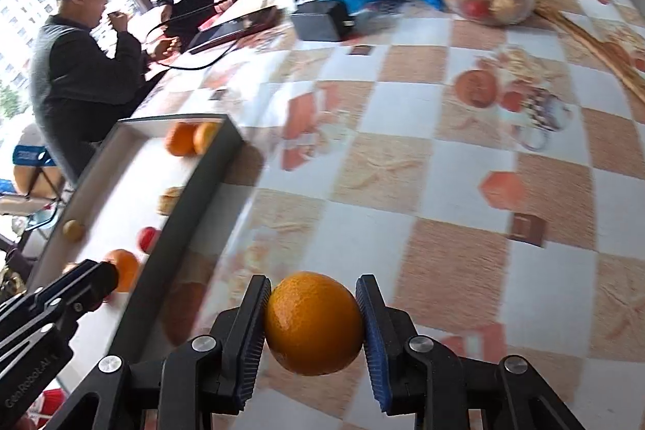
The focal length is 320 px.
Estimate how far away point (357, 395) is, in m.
0.152
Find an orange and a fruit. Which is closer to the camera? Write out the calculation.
Orange: at (314, 330), depth: about 9.1 cm
Fruit: at (202, 137), depth: about 27.1 cm
Comparison: 9.1 < 27.1
Closer to the camera: orange
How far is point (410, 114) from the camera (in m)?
0.244
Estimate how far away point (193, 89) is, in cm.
39.8
